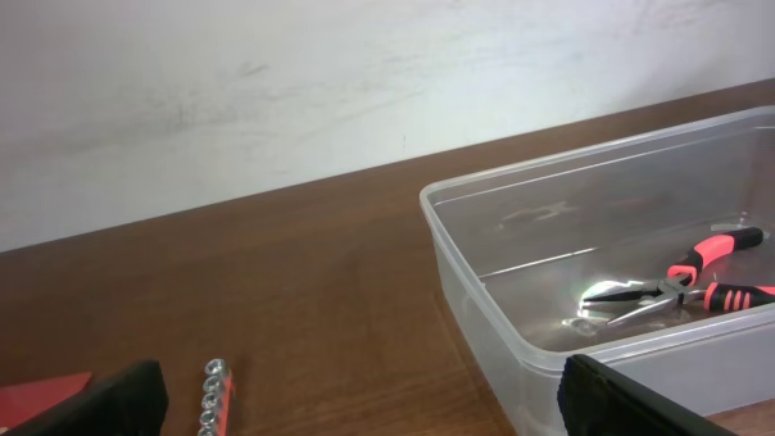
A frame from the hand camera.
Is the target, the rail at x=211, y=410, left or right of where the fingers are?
left

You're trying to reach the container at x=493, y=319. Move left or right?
right

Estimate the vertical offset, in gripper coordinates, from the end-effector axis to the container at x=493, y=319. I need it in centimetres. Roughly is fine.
down by 6 centimetres

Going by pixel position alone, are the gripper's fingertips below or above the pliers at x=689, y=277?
below

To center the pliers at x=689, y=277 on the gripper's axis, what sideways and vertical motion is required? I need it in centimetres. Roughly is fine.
right by 25 centimetres and down by 10 centimetres

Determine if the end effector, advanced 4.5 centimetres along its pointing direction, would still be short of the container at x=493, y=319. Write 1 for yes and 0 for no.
1

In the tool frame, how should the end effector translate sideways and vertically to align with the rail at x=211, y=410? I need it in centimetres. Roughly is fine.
left by 10 centimetres and down by 16 centimetres

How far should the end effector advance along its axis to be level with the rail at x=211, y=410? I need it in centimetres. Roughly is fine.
13 centimetres

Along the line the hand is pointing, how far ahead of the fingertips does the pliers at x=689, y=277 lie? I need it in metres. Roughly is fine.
0.20 metres

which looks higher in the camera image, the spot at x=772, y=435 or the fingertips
the fingertips

